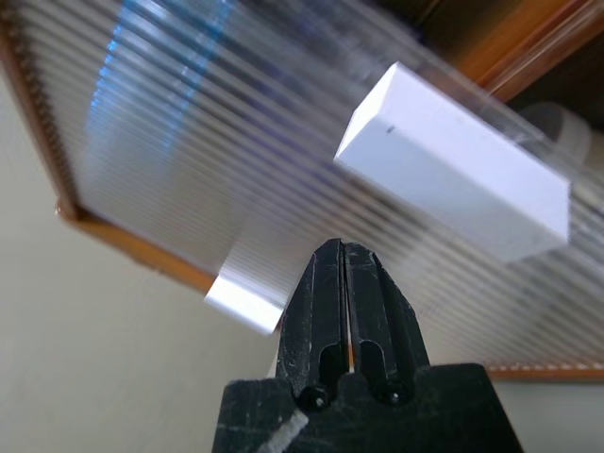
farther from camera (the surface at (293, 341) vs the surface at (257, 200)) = surface at (257, 200)
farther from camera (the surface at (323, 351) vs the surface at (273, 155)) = surface at (273, 155)
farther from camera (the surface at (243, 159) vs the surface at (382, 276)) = surface at (243, 159)
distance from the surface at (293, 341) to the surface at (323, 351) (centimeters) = 0.7
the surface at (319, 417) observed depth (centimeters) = 5.7
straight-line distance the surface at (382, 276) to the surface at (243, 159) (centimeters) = 10.6
